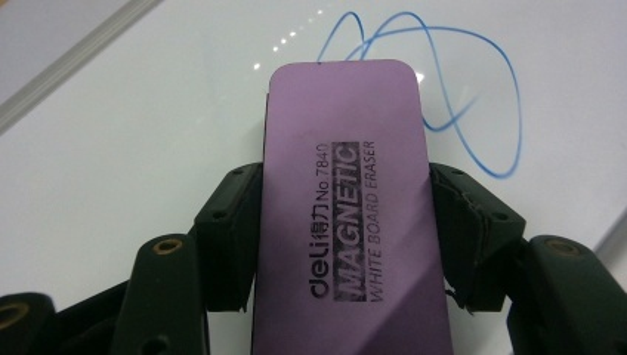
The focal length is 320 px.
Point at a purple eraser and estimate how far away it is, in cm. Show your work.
Position in the image: (349, 286)
Endpoints: (262, 207), (432, 207)
Size in the image = 432 - 262 = 170 px
True size ≈ 4.3 cm
Depth = focal length * true size / size in the image = 320 * 4.3 / 170 = 8.1 cm
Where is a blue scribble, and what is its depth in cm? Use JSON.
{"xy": [382, 33], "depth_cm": 14.7}
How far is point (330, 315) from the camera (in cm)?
7.2
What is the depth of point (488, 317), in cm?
9.8
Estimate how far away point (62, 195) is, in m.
0.148
